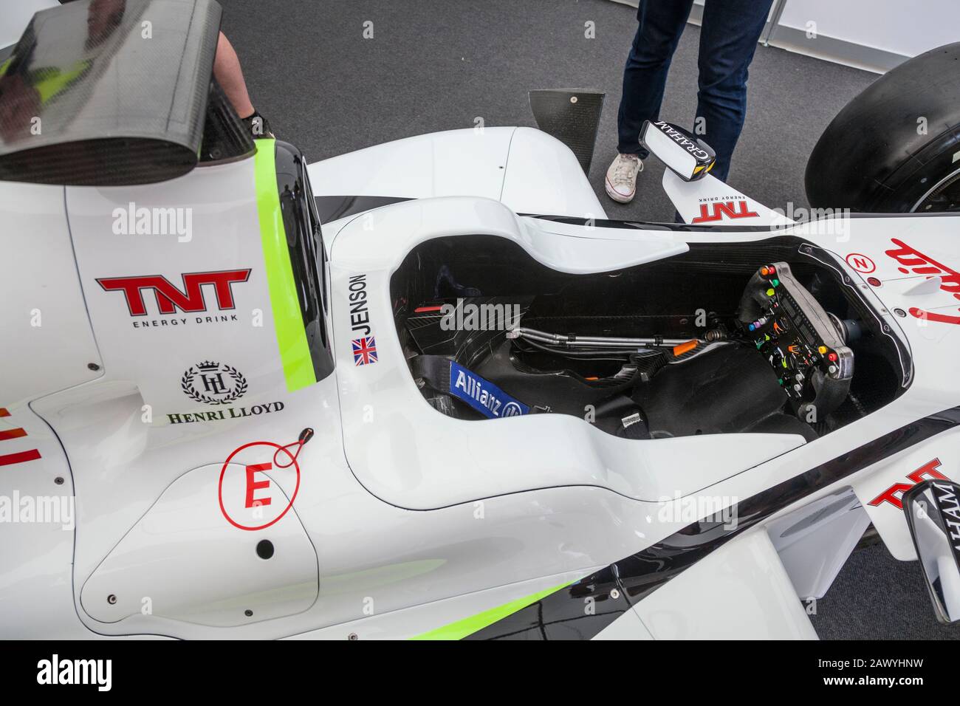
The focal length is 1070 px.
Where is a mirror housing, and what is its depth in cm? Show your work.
Location: (678, 150)
Opposite edges: (642, 127), (710, 170)
Size in the image = sqrt((710 - 642)^2 + (170 - 127)^2) = 80 px
Physical size: about 15.0 cm
Depth = focal length * physical size / size in the image = 1070 * 15.0 / 80 = 200.6 cm
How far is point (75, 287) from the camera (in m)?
1.282
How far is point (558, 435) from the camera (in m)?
1.507
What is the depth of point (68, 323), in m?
1.299
